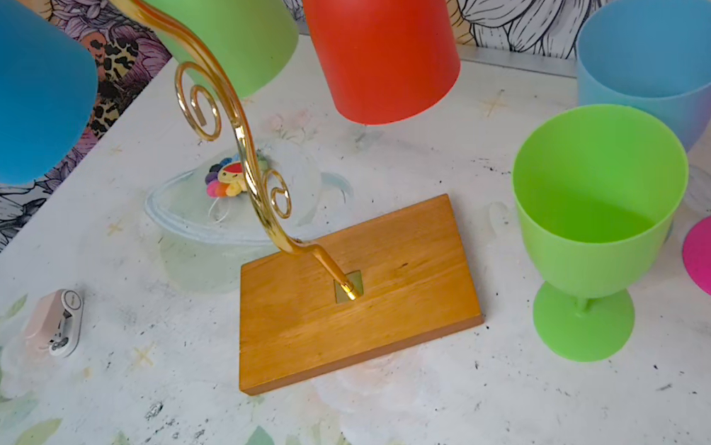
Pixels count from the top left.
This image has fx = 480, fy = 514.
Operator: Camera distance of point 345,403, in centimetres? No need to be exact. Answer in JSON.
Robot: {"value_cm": 39}
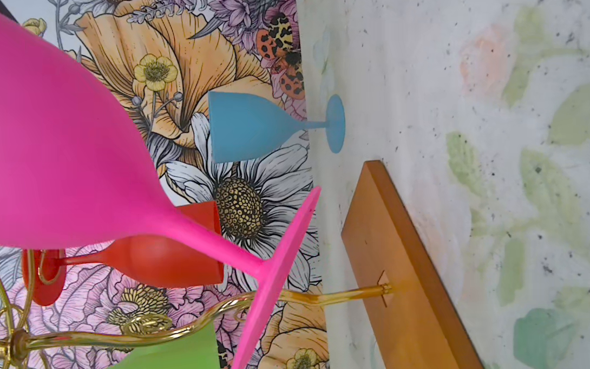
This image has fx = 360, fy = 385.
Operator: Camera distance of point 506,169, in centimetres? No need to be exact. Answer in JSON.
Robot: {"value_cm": 22}
